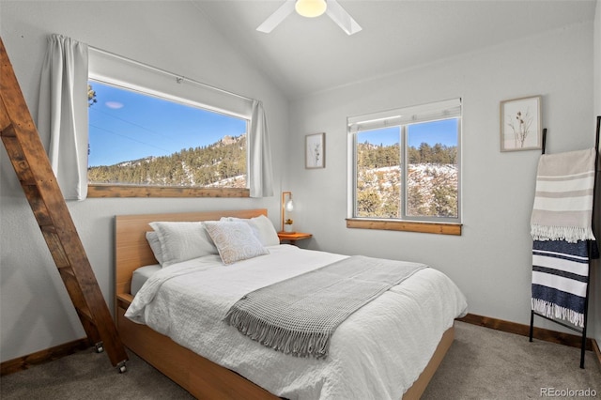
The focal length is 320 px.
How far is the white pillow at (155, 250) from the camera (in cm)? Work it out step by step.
Edge pixels: (148, 231), (162, 264)
Physical size ≈ 30.6 cm
Size in pixels = √((162 − 148)² + (264 − 231)²) = 36 px
Distance = focal length × physical size ÷ size in pixels = 320 × 30.6 ÷ 36 = 272.0 cm
